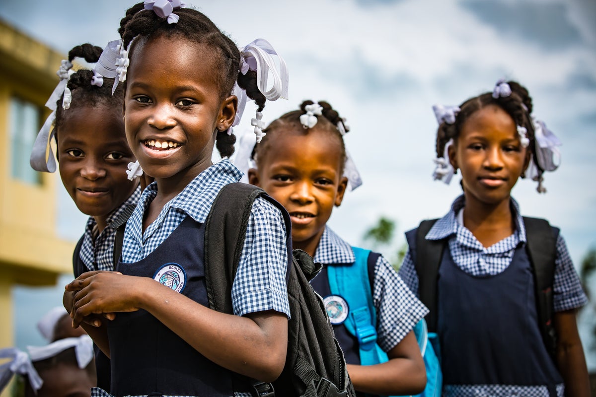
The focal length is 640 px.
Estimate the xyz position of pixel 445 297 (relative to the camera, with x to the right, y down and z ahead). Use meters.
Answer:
(0.78, 0.52, 3.41)

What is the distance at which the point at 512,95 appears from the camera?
3750 millimetres

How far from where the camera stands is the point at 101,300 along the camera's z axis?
1.64 metres

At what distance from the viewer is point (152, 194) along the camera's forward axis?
2170 mm

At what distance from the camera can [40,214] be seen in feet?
39.8

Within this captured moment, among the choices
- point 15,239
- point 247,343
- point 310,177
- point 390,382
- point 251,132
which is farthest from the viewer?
point 15,239

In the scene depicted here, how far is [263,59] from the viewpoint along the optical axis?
2.16 metres

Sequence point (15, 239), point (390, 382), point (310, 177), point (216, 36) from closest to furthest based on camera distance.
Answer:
point (216, 36) → point (390, 382) → point (310, 177) → point (15, 239)

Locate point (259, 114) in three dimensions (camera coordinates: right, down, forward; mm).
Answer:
(-134, -288, 2217)

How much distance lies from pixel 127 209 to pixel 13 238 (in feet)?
31.1

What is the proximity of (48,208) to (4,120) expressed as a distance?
78.6 inches

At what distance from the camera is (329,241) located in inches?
122

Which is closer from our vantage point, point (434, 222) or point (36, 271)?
point (434, 222)

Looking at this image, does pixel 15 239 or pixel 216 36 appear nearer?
pixel 216 36

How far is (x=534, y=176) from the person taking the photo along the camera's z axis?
3.93 metres

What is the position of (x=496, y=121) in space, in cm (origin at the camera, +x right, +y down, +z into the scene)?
(113, -44, 366)

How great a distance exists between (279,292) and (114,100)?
1.30m

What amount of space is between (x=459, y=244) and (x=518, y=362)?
2.24ft

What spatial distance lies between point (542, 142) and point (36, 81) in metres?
9.84

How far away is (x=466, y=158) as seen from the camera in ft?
12.0

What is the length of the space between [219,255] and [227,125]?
1.78 ft

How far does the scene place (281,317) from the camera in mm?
1699

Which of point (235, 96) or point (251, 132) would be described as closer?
point (235, 96)
